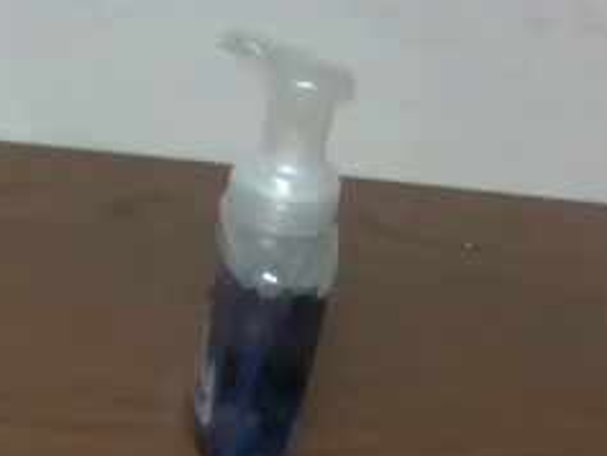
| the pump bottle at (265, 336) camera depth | 12.2 inches |
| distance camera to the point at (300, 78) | 11.7 inches |
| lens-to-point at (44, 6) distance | 21.4 inches |
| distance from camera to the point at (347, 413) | 15.6 inches |
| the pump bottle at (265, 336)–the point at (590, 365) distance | 9.7 inches |
